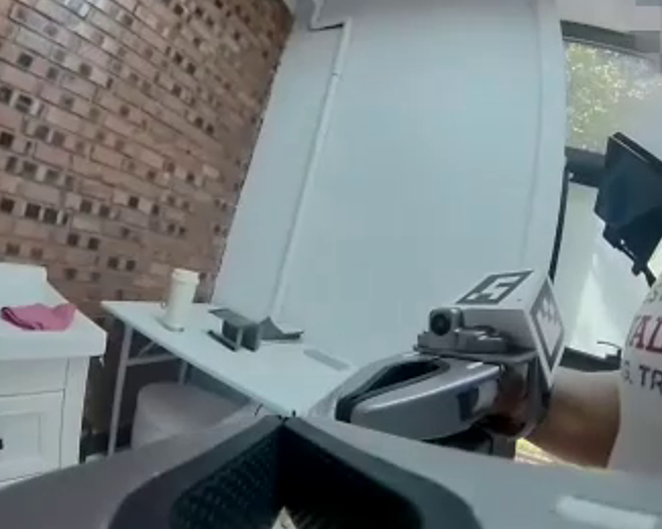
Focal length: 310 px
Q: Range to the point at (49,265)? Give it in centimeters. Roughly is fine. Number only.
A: 81
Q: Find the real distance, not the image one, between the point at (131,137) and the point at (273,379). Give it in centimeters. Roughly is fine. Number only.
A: 110
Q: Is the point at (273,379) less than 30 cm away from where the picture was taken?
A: nope
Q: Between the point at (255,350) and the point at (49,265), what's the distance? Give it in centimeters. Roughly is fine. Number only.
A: 81
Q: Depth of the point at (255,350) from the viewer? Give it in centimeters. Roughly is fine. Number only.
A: 99
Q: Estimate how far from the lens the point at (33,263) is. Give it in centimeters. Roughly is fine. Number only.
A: 76
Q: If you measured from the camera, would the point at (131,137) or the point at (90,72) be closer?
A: point at (90,72)
